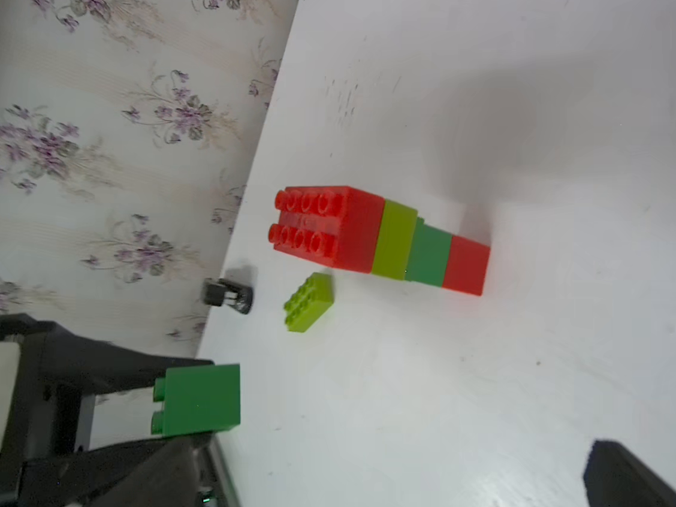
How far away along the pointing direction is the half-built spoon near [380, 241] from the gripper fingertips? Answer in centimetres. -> approx. 9.9 centimetres
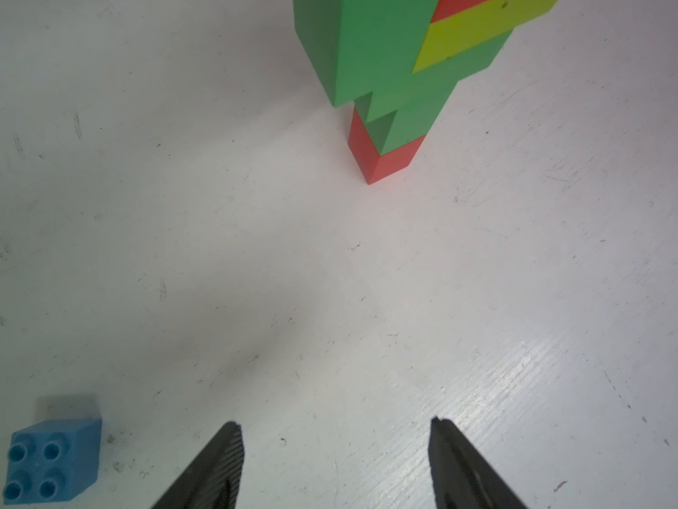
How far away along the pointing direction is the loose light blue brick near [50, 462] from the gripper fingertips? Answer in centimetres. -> approx. 2.9 centimetres
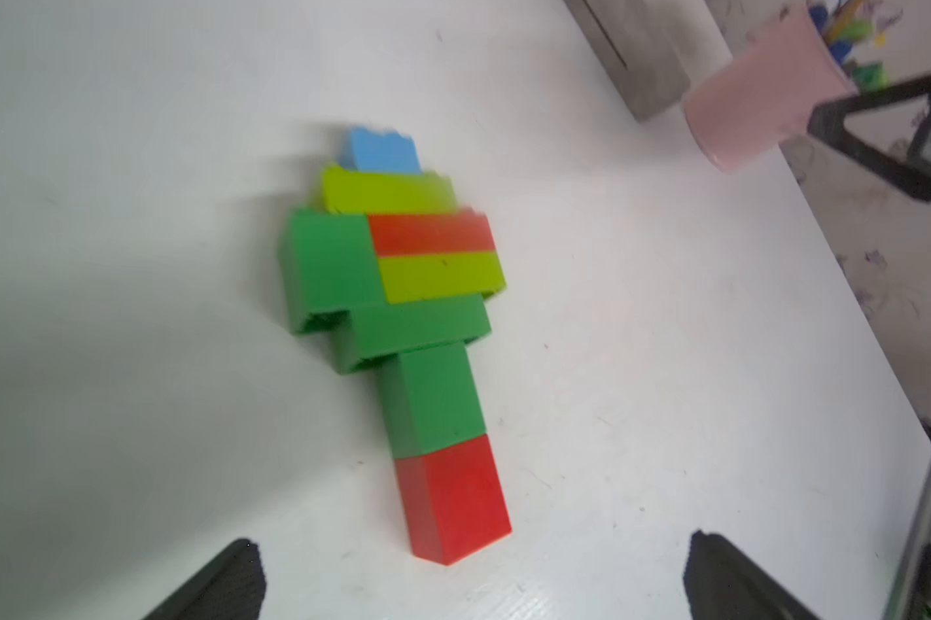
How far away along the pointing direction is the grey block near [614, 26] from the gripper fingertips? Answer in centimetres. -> approx. 37.3 centimetres
